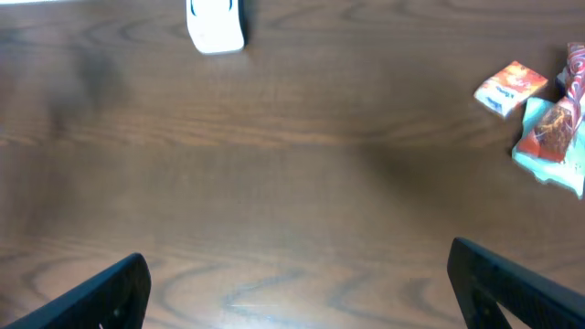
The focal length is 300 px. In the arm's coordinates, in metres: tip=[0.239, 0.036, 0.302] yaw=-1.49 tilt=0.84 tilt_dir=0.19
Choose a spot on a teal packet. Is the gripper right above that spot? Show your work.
Teal packet: at (565, 173)
Going straight down, the gripper lands at: (319, 285)
Gap right in the image: about 0.304 m
Gap up in the image: about 0.128 m
Image right, in the arm's axes = (cos(yaw), sin(yaw)) = (cos(-1.49), sin(-1.49)) = (0.081, -0.997)
Image up, in the arm's axes = (-sin(yaw), cos(yaw)) = (0.997, 0.081)
Move = gap right * image right + gap up * image up = 0.304 * (0.081, -0.997) + 0.128 * (0.997, 0.081) = (0.152, -0.293) m
New position = tip + move = (0.239, 0.036) + (0.152, -0.293) = (0.391, -0.257) m
Distance to move = sqrt(0.152^2 + (-0.293)^2) = 0.330 m
Lined up (within 0.02 m)? 0.330 >= 0.02, so no
